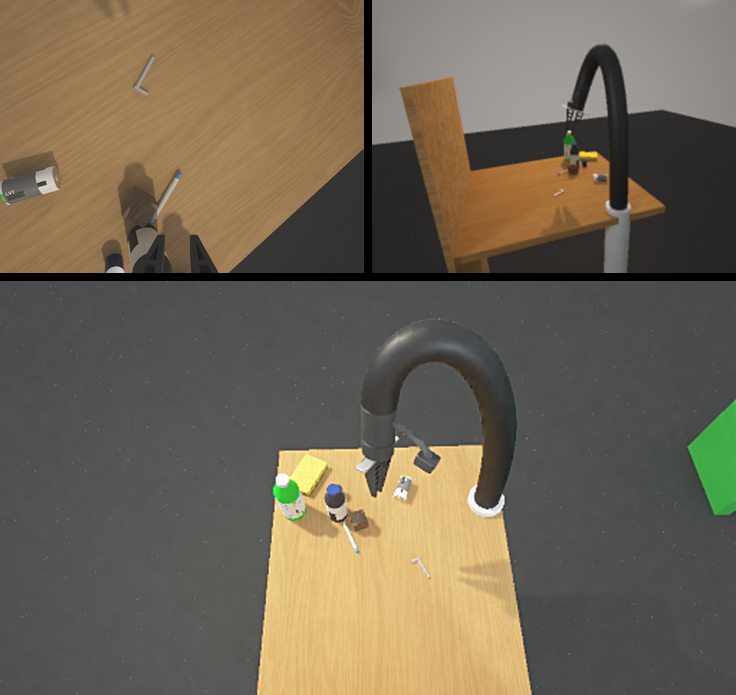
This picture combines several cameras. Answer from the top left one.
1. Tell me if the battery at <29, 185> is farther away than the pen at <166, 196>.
No.
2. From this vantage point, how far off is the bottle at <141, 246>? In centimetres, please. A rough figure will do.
About 32cm.
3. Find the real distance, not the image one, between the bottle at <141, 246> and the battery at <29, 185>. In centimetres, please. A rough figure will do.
About 16cm.
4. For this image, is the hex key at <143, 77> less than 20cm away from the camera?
No.
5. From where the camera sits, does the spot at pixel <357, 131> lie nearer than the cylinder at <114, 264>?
No.
